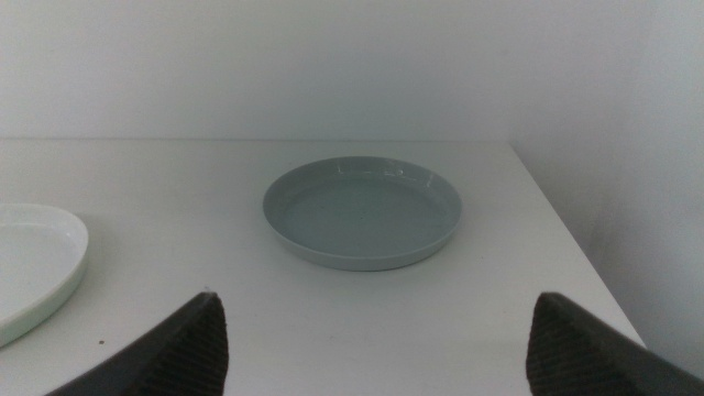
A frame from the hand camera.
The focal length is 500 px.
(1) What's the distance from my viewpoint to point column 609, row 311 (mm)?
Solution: 377 millimeters
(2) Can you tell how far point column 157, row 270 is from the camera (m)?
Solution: 0.399 meters
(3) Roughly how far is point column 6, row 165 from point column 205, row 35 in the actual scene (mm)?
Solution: 261 millimeters
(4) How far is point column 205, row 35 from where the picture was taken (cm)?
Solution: 58.3 centimeters
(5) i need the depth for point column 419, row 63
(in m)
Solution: 0.607 meters
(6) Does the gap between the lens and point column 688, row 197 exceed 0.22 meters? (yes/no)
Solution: yes
